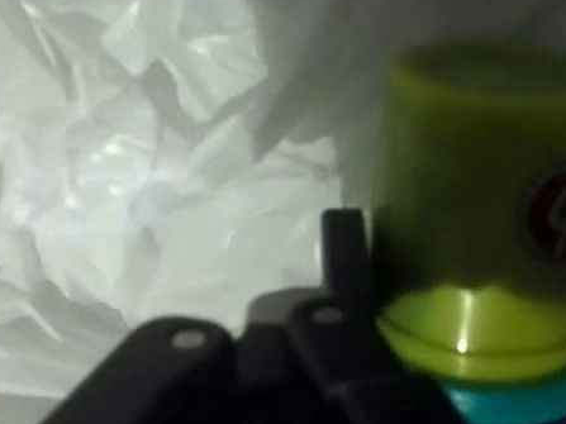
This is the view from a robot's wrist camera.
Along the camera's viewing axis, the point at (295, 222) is 19.7 cm out.
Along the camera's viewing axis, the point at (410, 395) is 10.1 cm out.
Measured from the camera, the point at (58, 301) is 20.7 cm away.
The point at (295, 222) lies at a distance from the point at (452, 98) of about 6.2 cm.
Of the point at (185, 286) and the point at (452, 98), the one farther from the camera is the point at (185, 286).
